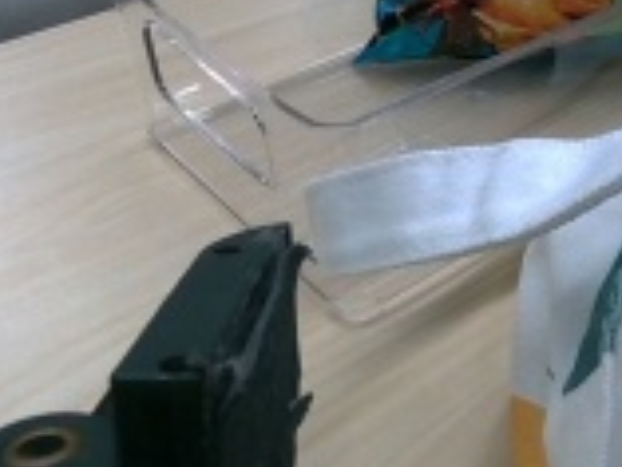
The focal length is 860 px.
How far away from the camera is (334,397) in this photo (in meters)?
0.260

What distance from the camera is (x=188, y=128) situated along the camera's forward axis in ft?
1.232

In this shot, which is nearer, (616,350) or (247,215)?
(616,350)

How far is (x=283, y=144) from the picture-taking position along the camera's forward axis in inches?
9.95

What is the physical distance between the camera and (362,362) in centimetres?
27.0

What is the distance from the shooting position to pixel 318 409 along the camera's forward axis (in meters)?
0.258

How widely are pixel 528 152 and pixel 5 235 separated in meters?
0.231

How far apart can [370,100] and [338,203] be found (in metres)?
0.199

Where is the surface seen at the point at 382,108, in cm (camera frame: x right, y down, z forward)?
(2.1, -3.5, 24.1)

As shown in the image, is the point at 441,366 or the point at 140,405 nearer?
the point at 140,405

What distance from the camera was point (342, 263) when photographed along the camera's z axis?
0.191 metres

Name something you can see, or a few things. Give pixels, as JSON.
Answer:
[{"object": "tray", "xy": [207, 81]}]

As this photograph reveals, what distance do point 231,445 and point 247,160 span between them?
28.2 cm

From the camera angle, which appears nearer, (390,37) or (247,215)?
(247,215)

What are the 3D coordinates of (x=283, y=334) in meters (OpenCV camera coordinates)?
(-0.003, 0.011, 0.092)

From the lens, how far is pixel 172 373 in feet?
0.244

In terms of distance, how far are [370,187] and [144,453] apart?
0.115 meters

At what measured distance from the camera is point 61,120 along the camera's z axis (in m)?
0.392
